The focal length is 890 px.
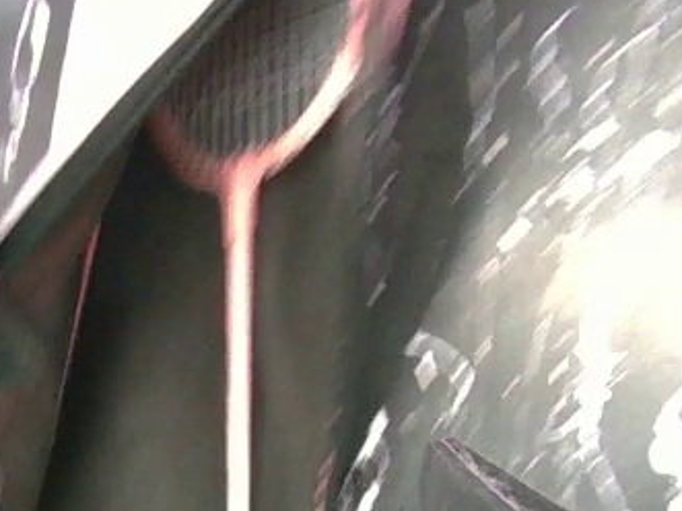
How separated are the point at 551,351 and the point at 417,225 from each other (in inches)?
2.98

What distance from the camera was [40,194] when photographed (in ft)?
0.819

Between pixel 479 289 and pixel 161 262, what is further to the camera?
pixel 161 262

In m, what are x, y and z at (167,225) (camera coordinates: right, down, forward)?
(-0.083, -0.014, 0.423)

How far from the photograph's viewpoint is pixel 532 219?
373 mm

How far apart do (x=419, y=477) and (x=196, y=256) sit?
0.144 meters

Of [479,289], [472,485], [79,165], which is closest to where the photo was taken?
[472,485]

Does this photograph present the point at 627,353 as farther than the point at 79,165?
Yes

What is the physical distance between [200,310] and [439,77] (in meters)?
0.147

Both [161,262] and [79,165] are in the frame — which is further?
[161,262]

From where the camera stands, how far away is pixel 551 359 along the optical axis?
1.187ft

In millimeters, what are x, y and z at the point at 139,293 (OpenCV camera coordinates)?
(-99, 18, 427)

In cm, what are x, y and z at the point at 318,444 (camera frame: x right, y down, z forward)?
(-1.1, 8.3, 38.7)

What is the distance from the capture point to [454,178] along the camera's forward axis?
15.21 inches

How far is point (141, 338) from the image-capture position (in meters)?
0.425

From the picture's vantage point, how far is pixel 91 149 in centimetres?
24.9

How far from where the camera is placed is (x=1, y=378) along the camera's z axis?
265 millimetres

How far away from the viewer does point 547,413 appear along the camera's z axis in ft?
1.178

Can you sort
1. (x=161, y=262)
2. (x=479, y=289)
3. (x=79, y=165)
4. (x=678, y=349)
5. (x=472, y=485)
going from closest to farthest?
(x=472, y=485)
(x=79, y=165)
(x=678, y=349)
(x=479, y=289)
(x=161, y=262)

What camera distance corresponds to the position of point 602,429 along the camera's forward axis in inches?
13.83

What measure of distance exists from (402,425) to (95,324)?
0.535 ft

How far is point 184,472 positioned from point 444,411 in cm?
12.6

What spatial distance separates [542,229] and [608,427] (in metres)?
0.081
